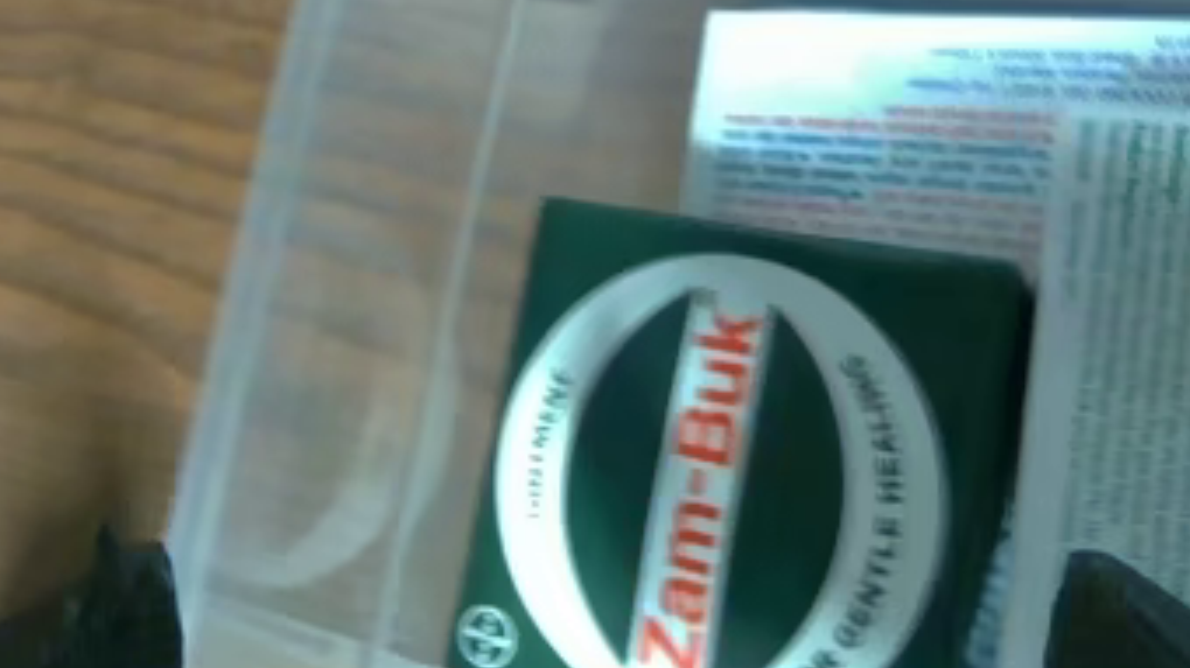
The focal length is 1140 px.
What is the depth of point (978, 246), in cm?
14.4
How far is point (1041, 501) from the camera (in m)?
0.124
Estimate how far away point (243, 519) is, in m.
0.113
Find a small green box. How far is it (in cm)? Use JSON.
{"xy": [757, 417], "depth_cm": 13.2}
